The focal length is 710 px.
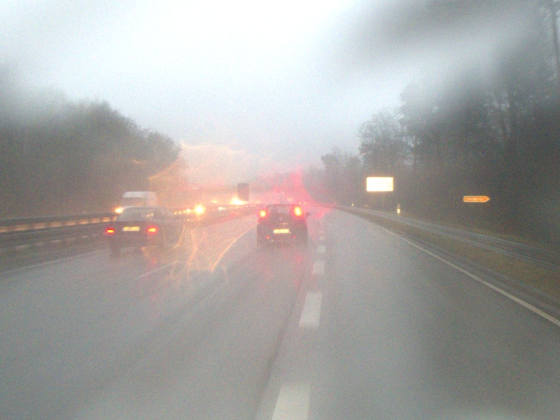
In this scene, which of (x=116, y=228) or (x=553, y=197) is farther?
(x=553, y=197)

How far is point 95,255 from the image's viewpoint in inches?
799

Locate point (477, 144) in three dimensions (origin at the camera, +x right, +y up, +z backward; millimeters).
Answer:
(11922, 3764, -42045)

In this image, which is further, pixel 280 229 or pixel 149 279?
pixel 280 229

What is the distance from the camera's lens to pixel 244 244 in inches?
881

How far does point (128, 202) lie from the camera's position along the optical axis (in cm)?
2038

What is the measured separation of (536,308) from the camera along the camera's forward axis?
34.2ft

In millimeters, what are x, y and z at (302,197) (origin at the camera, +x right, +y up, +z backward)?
(727, 375, -22407)

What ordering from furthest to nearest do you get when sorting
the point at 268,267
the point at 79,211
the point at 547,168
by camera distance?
the point at 547,168 → the point at 268,267 → the point at 79,211

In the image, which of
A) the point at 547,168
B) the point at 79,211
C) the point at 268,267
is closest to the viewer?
the point at 79,211

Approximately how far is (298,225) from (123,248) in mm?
5444

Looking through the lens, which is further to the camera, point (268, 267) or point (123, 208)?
point (268, 267)

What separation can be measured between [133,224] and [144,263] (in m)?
1.11

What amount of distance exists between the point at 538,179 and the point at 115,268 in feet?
65.0

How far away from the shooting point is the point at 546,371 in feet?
20.8

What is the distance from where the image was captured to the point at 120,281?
20213 mm

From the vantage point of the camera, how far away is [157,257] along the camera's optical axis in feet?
66.8

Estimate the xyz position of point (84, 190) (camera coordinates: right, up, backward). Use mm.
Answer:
(-5400, 510, -20207)

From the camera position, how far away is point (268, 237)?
886 inches

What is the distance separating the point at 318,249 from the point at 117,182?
641 cm

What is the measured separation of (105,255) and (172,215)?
210cm

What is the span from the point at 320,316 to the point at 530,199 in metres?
24.1

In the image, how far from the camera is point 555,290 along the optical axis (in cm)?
1149
